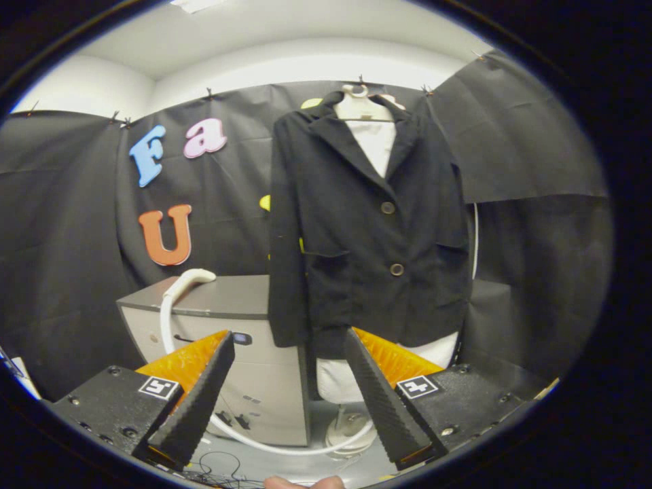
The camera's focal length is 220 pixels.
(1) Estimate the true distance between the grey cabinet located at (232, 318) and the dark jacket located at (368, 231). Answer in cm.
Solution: From the grey cabinet located at (232, 318) to the dark jacket located at (368, 231) it is 33.6 cm.
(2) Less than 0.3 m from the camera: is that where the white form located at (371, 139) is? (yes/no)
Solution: No
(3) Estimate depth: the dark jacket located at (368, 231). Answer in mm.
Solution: From where the picture was taken, the dark jacket located at (368, 231) is about 398 mm away.
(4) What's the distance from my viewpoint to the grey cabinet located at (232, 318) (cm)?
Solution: In camera coordinates, the grey cabinet located at (232, 318) has a depth of 39.7 cm.
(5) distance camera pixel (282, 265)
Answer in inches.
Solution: Pixel (282, 265) is at a depth of 15.2 in.
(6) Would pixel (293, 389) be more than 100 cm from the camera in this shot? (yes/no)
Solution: No
